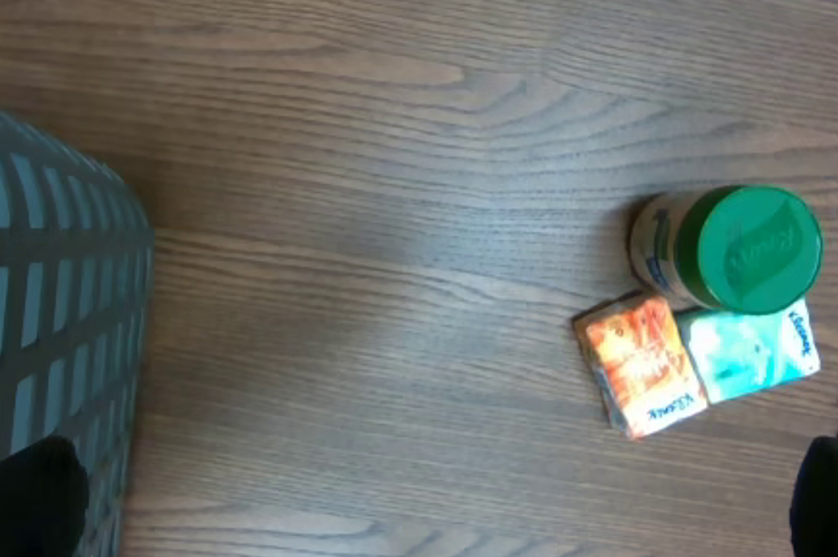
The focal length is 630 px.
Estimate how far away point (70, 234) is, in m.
0.22
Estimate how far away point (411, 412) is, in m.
0.39
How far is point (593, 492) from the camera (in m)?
0.40
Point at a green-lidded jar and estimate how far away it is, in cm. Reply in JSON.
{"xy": [726, 242], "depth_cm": 30.8}
